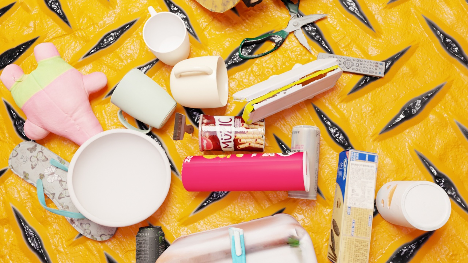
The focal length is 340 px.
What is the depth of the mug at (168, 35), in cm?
66.3
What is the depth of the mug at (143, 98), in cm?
65.4
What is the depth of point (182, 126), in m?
0.601
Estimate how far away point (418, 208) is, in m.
0.549
